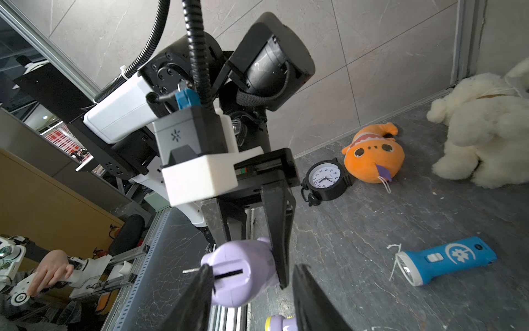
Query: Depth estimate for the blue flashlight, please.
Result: 27.9 cm.
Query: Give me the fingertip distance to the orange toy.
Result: 41.2 cm.
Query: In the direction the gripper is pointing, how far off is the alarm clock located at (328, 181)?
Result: 36.4 cm.
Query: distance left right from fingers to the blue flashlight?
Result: 31.4 cm to the right.
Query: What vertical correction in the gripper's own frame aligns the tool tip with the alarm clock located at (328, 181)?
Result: 16.7 cm down.
